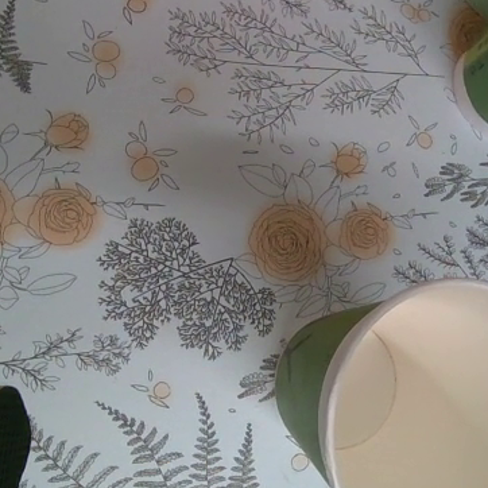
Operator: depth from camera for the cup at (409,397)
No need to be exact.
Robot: ~10 inches
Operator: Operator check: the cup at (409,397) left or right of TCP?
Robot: Right
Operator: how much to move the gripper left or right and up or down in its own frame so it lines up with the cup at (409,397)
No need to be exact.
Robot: Right: 3 inches, down: 5 inches
